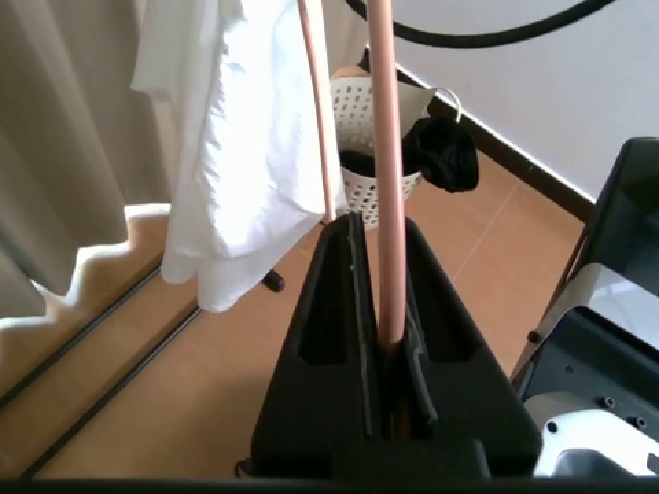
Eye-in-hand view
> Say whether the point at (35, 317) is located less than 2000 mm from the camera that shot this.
yes
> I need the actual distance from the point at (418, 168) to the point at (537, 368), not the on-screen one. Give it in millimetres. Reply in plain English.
~921 mm
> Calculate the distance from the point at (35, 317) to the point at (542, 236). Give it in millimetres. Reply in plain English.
Around 1556 mm.
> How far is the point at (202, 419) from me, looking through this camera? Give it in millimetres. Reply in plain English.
It's roughly 1062 mm from the lens.
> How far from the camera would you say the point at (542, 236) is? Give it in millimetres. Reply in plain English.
1549 mm from the camera.
